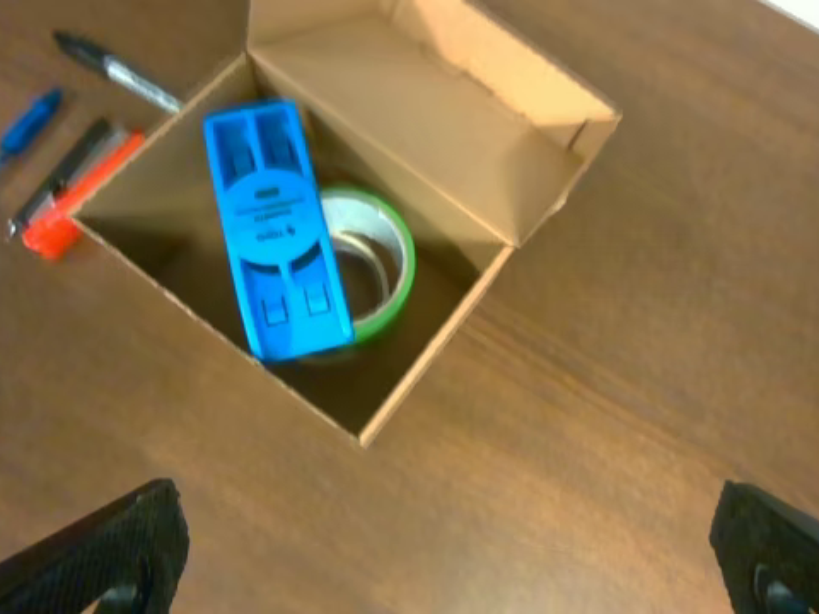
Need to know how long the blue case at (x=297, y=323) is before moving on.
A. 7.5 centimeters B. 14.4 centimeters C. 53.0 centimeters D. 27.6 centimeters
B. 14.4 centimeters

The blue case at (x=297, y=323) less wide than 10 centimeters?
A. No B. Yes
B. Yes

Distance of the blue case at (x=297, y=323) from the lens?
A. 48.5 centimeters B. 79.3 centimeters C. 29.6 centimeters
C. 29.6 centimeters

